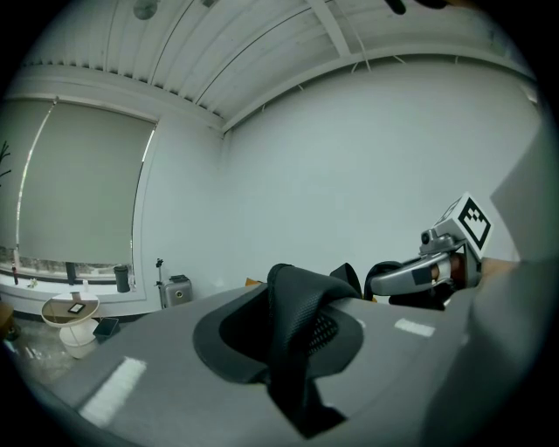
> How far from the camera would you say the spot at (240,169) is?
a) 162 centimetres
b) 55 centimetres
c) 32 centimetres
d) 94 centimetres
a
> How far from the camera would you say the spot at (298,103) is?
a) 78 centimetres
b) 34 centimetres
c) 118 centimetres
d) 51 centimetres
c
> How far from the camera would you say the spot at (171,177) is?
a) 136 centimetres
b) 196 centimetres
a
